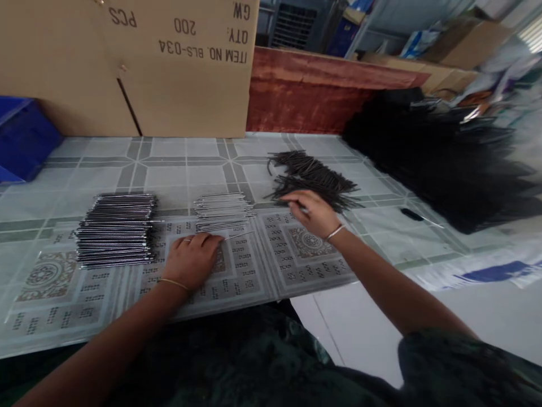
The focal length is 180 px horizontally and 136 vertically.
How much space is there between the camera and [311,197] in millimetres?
349

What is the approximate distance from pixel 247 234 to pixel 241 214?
68 mm

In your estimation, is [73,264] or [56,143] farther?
[56,143]

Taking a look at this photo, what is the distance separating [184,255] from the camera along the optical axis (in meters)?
0.280

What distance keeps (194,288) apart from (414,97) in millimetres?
981

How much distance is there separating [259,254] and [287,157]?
16.69 inches

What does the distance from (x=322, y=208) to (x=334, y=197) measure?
231mm

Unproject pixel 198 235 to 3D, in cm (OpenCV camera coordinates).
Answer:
(-13.6, 7.9, 32.1)

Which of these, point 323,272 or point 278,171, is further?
point 278,171

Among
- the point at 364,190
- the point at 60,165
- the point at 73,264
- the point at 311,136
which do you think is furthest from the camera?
the point at 311,136

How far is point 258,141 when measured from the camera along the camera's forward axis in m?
0.685

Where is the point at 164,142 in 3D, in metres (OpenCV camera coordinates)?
(-0.352, -0.268, 0.562)

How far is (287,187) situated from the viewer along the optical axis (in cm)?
52.9

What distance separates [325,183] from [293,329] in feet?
1.634

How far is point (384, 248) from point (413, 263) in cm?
7.7

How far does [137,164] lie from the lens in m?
0.463

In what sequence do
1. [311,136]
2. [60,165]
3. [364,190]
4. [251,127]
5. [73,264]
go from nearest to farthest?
[73,264] < [60,165] < [364,190] < [251,127] < [311,136]

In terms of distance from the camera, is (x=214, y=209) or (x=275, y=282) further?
(x=214, y=209)

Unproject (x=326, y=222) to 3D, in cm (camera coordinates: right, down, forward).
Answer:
(9.6, 4.5, 33.0)

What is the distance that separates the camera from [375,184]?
656mm

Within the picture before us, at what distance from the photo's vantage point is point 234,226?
40.0 cm

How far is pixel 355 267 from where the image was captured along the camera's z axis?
322mm

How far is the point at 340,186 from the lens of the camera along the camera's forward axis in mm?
579
